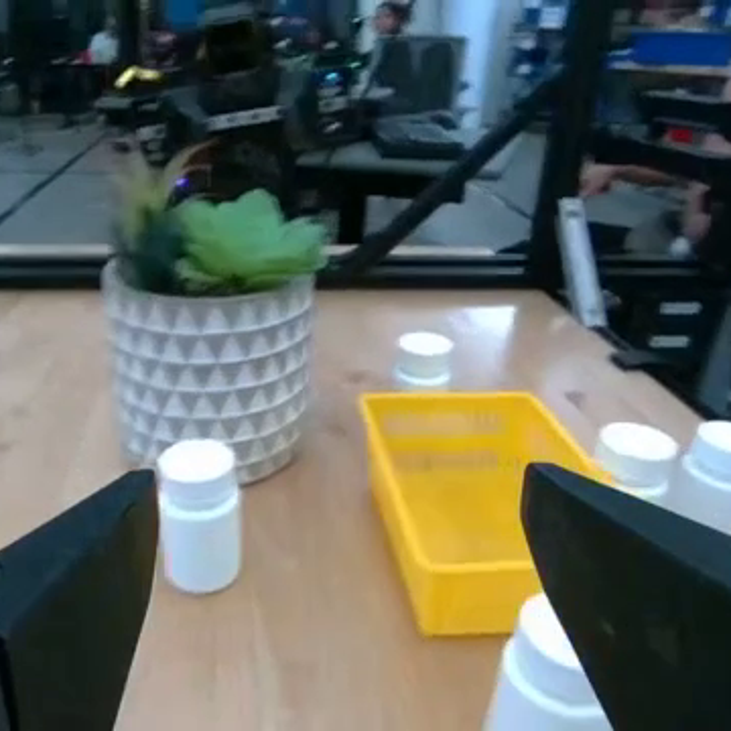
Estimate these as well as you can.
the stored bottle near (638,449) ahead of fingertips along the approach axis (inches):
8.1
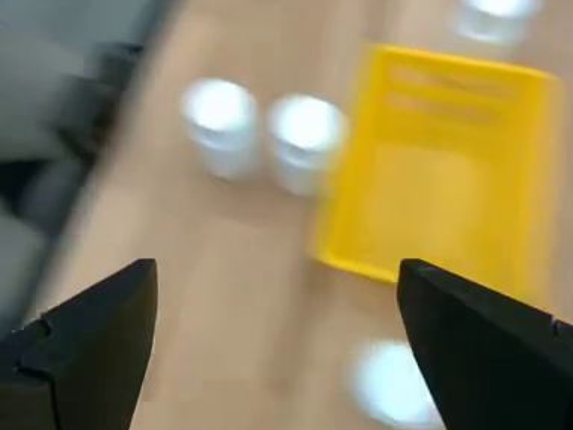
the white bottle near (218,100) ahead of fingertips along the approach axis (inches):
8.0
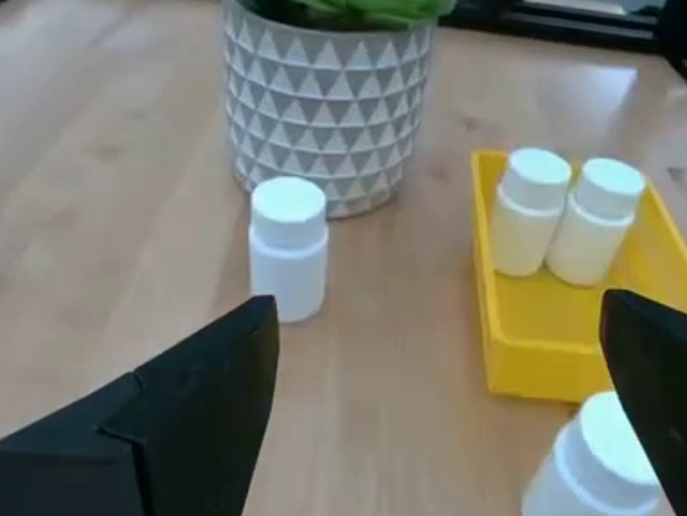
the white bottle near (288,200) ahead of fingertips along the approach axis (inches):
6.7
